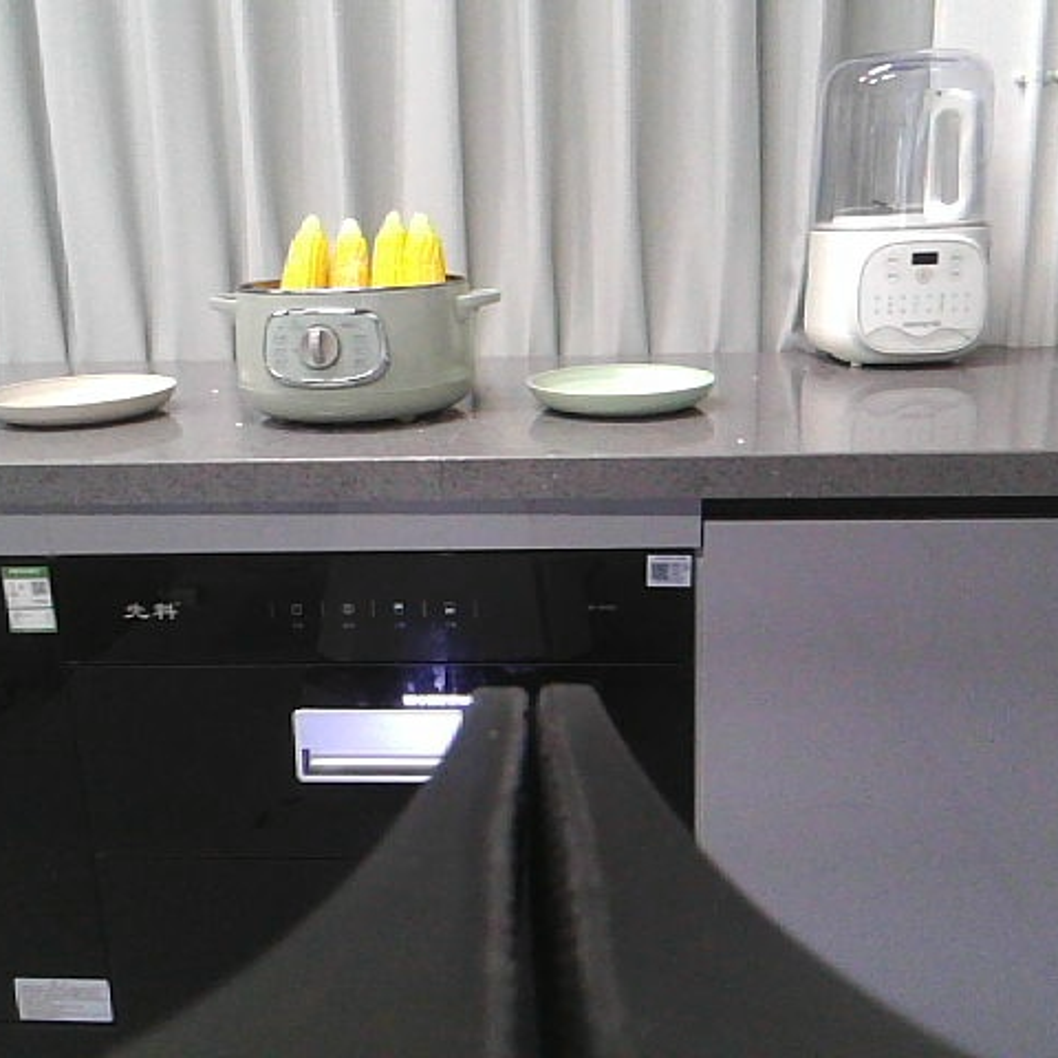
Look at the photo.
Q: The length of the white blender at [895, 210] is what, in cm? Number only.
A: 35.9
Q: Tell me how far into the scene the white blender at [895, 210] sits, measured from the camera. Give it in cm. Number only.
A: 134.8
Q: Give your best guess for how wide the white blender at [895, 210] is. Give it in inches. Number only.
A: 8.9
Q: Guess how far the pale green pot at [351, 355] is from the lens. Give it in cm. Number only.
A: 101.9
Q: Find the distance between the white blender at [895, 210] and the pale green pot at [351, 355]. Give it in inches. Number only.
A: 28.7
